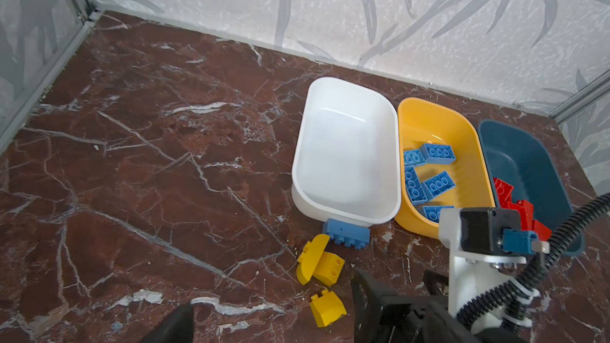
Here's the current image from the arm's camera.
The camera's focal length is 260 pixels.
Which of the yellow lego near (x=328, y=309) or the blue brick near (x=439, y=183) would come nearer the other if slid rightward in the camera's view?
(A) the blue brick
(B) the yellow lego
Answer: B
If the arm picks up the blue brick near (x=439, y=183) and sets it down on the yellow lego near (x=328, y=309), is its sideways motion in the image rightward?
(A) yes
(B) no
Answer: B
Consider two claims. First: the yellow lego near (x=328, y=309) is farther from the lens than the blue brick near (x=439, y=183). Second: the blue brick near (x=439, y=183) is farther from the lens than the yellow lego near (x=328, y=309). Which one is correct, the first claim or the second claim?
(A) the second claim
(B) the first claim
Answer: A
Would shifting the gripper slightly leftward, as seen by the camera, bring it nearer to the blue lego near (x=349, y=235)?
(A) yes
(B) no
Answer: B
